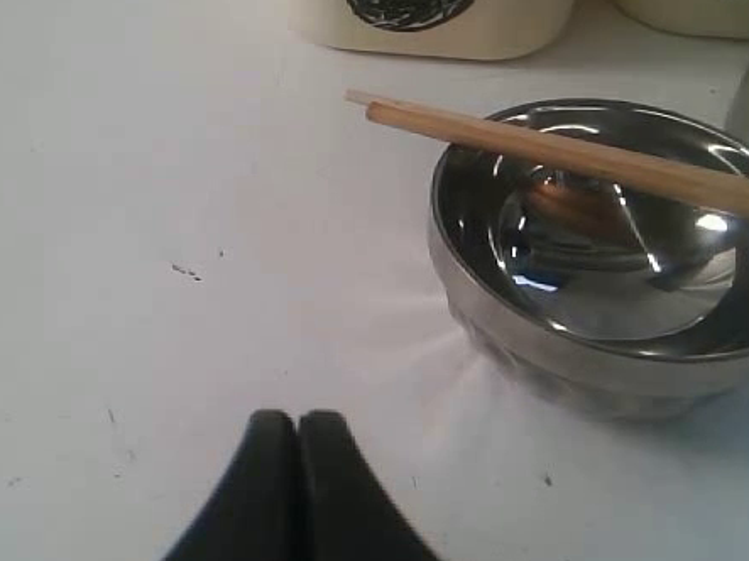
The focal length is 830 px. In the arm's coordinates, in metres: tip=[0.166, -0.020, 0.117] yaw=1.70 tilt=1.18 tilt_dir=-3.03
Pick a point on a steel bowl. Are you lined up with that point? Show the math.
Steel bowl: pixel (626, 255)
Going straight down, the gripper lands: below the picture
Error right in the picture ≈ 0.113 m
Error up in the picture ≈ 0.134 m
Picture right, in the arm's axes = (cos(yaw), sin(yaw)) = (cos(1.70), sin(1.70)) = (-0.129, 0.992)
Picture up, in the arm's axes = (-sin(yaw), cos(yaw)) = (-0.992, -0.129)
Move = error right × picture right + error up × picture up = 0.113 × (-0.129, 0.992) + 0.134 × (-0.992, -0.129) = (-0.148, 0.095) m
New position = tip + move = (0.166, -0.020) + (-0.148, 0.095) = (0.018, 0.075) m
Distance to move = √((-0.148)² + 0.095²) = 0.176 m
Lined up (within 0.02 m)? 0.176 ≥ 0.02, so no
